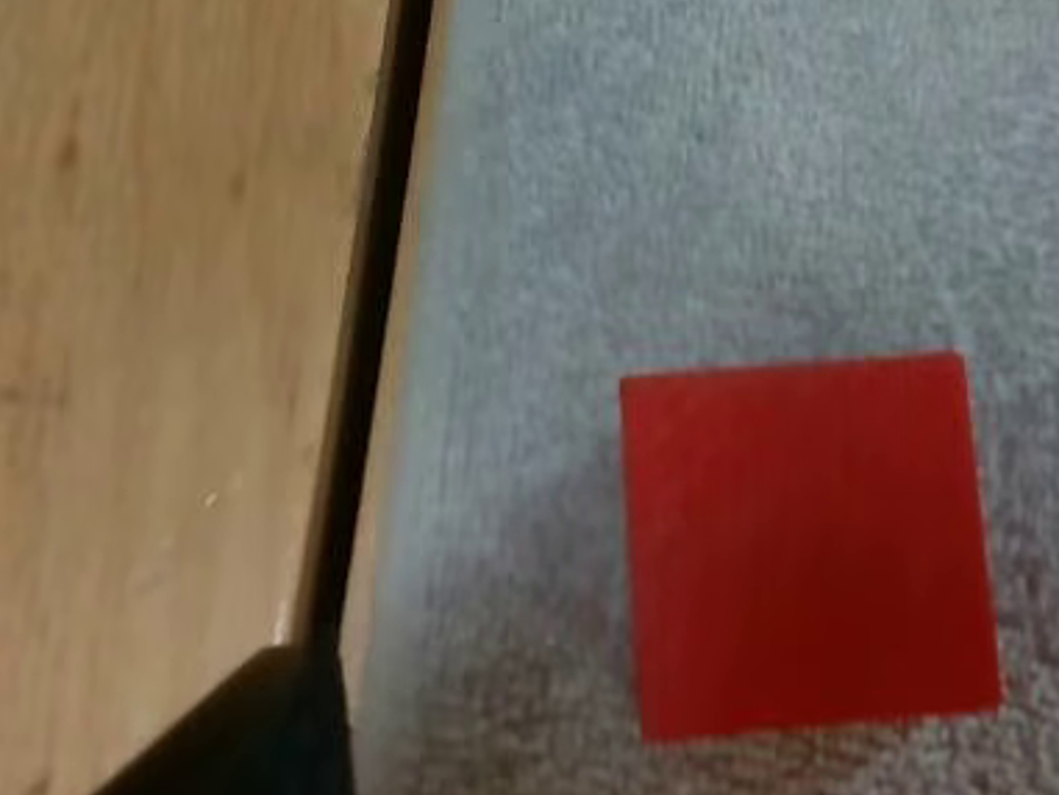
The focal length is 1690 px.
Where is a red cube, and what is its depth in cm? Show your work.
Pixel: (813, 537)
Edges: (792, 361), (822, 727)
Span in the image = sqrt((822 - 792)^2 + (727 - 361)^2) = 367 px
Real span ≈ 4.0 cm
Distance = focal length * real span / span in the image = 1690 * 4.0 / 367 = 18.4 cm
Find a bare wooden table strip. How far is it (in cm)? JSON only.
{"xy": [79, 134], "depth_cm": 23.5}
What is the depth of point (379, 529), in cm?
22.4
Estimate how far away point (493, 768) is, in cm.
21.7
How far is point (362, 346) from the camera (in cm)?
23.1
